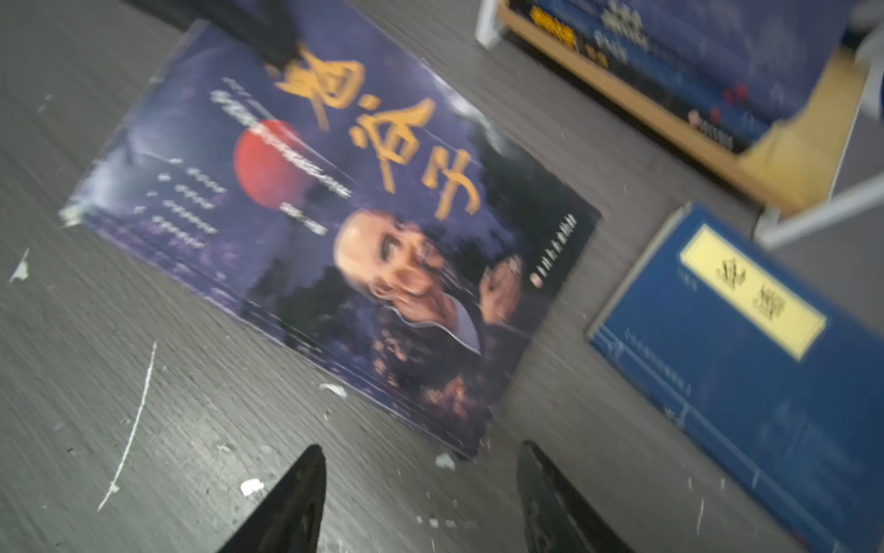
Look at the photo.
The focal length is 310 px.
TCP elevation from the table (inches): 4
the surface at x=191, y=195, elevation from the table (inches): 3
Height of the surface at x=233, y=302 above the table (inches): 2
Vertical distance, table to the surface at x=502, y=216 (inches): 2
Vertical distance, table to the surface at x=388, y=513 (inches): 0
